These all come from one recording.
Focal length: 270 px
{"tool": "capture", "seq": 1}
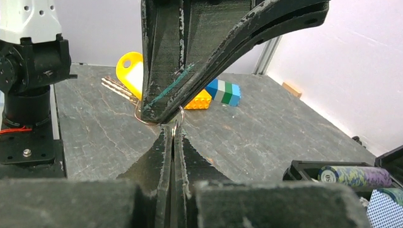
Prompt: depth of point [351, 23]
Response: Approximately 770 mm.

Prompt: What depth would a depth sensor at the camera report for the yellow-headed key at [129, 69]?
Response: Approximately 169 mm.

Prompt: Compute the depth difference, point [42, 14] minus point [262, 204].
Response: Approximately 289 mm.

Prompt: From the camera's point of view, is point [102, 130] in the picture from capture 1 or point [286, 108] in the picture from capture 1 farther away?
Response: Point [286, 108] in the picture from capture 1.

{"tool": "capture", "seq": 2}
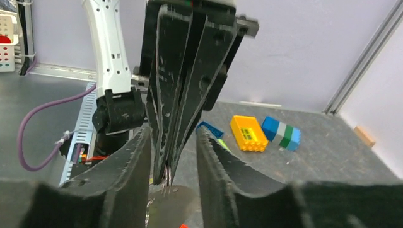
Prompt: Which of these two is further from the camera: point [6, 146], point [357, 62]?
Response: Point [357, 62].

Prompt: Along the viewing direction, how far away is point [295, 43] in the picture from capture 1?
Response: Approximately 920 mm.

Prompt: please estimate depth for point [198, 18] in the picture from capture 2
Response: Approximately 176 mm.

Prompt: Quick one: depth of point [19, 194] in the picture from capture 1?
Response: Approximately 31 mm.

